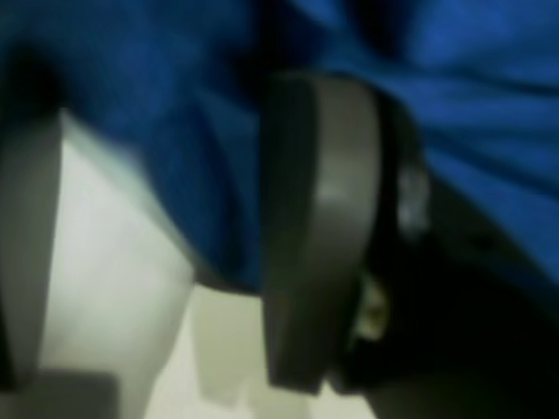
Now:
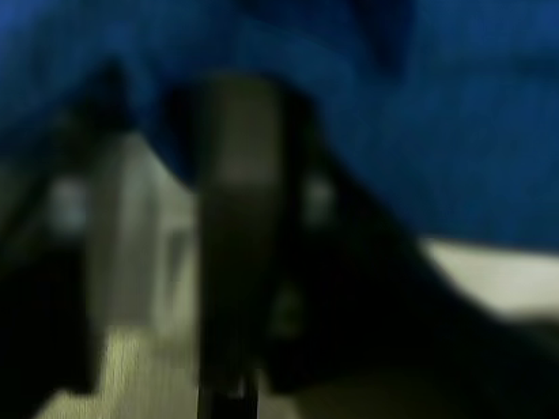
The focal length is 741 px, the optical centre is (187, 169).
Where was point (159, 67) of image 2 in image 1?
moved
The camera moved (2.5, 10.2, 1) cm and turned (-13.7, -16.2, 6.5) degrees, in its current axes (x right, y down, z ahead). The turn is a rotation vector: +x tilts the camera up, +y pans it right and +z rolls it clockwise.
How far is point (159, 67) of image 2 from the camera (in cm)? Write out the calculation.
In image 1: it moved, so can't triangulate
Depth ≈ 11.7 cm
